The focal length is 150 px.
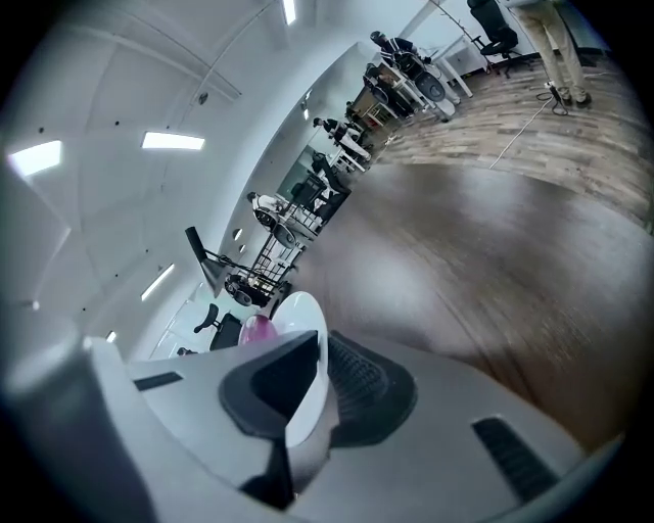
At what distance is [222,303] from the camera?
4088mm

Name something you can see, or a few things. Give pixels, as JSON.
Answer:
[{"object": "eggplant", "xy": [255, 329]}, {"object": "plate", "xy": [302, 312]}]

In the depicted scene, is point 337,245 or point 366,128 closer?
point 337,245

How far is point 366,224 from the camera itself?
0.38m

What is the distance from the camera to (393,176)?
0.38 metres

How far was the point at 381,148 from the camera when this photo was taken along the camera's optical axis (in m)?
2.75

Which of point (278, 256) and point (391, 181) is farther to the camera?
point (278, 256)

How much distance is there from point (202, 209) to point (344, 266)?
4.25 m

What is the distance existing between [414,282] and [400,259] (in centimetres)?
5.2

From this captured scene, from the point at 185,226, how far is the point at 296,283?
4438 mm

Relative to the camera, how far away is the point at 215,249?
147.46 inches

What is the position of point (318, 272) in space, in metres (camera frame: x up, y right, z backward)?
(-0.045, -0.024, -0.481)

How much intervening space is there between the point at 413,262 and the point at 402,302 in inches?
2.33

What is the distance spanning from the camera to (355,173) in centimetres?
343.5

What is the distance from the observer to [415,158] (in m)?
1.57

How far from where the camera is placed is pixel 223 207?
322.6 cm

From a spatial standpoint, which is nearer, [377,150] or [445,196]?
[445,196]

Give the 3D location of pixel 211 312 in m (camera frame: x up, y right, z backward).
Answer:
(-0.520, -1.096, -1.232)
